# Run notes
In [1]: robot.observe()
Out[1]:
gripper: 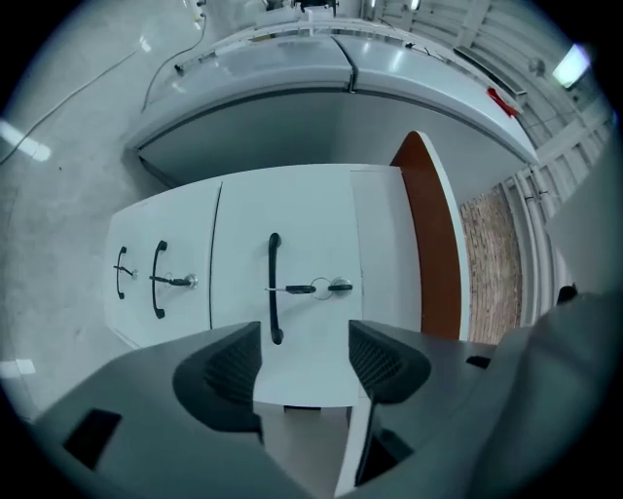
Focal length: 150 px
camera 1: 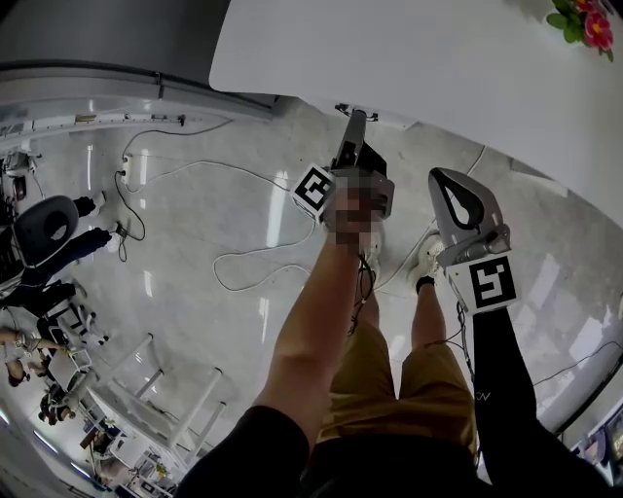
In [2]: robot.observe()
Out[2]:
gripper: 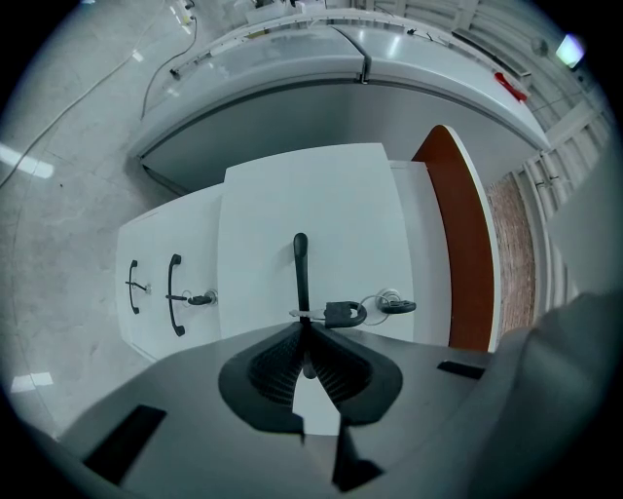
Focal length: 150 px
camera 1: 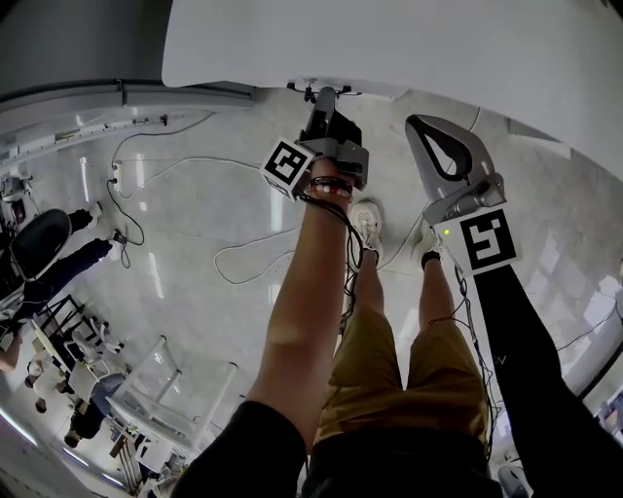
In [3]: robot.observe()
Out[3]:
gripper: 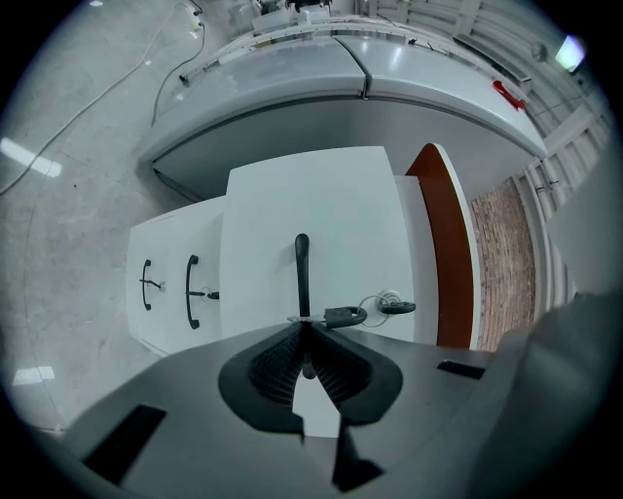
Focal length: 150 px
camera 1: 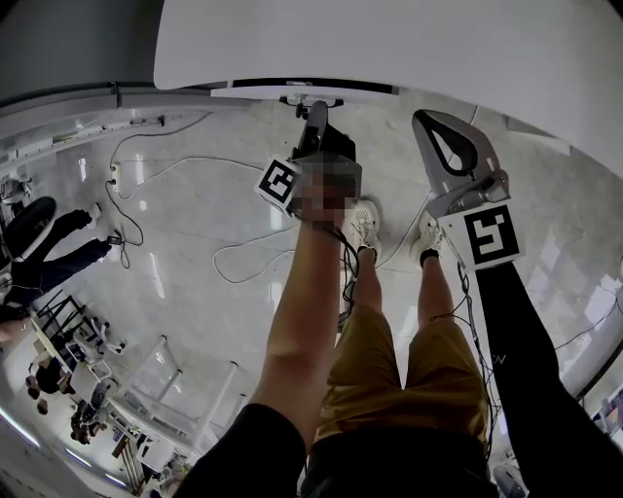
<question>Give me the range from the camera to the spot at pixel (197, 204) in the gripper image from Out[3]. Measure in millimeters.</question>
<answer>249 mm.</answer>
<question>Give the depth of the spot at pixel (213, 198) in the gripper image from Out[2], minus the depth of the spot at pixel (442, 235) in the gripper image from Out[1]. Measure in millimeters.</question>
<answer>67 mm.</answer>
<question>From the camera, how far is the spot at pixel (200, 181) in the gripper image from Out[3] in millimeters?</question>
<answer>499 mm.</answer>
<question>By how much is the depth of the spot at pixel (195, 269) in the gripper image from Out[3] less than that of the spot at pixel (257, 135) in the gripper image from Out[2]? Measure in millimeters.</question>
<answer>110 mm.</answer>
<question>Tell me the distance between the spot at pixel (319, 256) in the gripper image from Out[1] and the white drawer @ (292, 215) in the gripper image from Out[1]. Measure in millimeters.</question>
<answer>63 mm.</answer>
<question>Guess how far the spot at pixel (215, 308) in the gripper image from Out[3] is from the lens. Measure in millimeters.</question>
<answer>195 mm.</answer>
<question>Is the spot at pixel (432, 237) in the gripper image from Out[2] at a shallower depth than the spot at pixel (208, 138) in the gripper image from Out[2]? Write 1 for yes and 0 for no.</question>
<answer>1</answer>
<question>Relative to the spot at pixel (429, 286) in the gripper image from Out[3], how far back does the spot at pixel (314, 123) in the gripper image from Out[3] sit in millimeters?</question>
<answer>131 mm.</answer>
